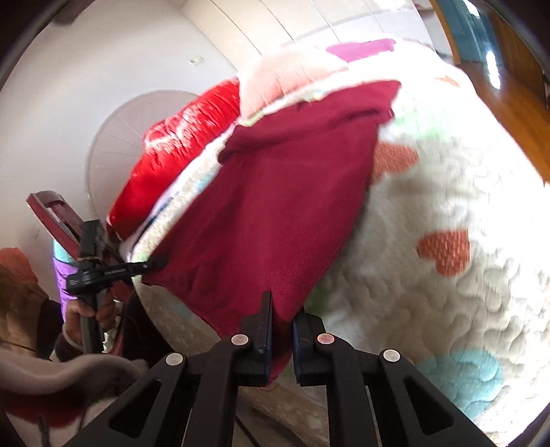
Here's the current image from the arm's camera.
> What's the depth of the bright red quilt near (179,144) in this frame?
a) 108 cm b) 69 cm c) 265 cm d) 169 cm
b) 69 cm
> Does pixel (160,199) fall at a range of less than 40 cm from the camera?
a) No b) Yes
a) No
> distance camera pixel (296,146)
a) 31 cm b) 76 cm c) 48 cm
a) 31 cm
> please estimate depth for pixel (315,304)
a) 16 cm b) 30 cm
a) 16 cm
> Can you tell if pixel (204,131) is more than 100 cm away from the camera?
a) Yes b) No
b) No
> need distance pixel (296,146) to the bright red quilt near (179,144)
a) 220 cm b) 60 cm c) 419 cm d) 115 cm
b) 60 cm
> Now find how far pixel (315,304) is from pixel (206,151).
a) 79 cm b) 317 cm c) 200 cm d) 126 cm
a) 79 cm
